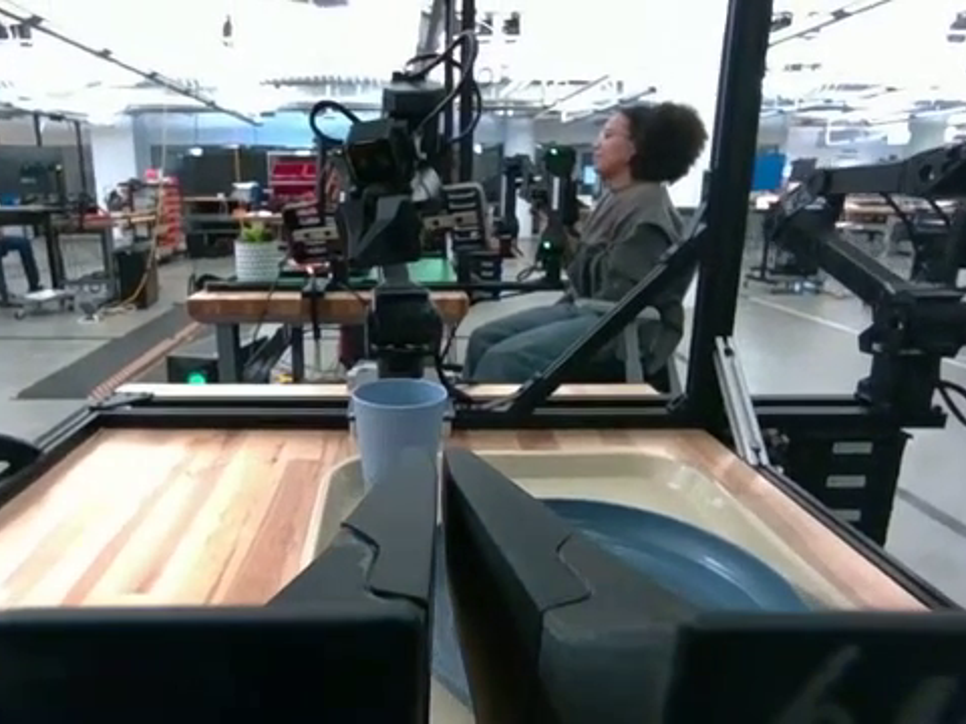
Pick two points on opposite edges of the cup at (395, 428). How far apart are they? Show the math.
Real span ≈ 7.2 cm
Endpoints: (357, 435), (443, 421)
Span in the image = √((443 - 357)² + (435 - 421)²) = 87 px
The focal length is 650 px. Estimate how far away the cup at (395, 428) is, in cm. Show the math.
Distance from the camera = focal length × real span / span in the image = 650 × 7.2 / 87 = 53.8 cm
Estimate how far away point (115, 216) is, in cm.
514.3
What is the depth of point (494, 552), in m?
0.071
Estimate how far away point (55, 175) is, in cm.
505.6
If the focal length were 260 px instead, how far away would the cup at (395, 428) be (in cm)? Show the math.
Distance from the camera = focal length × real span / span in the image = 260 × 7.2 / 87 = 21.5 cm
